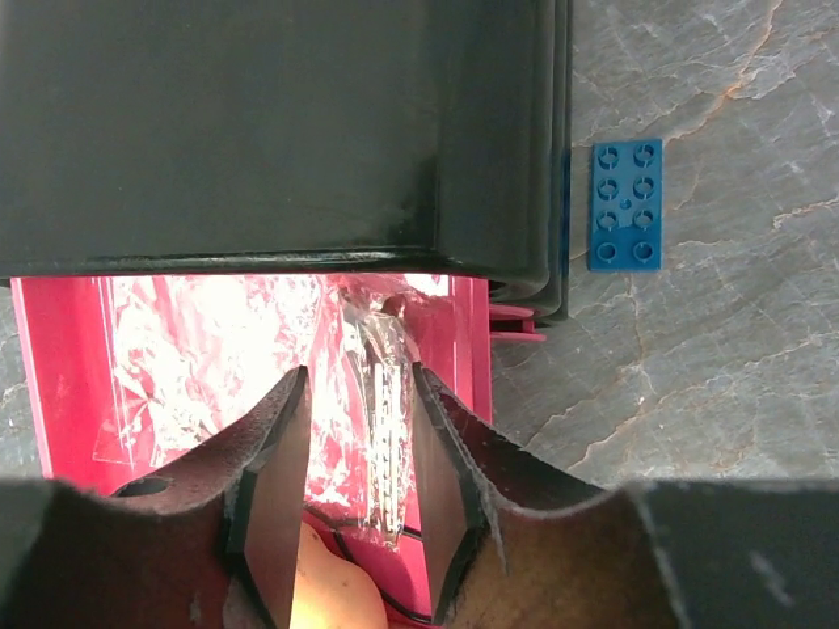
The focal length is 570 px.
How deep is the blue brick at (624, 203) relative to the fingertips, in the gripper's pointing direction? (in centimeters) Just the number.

13

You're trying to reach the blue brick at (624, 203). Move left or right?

right

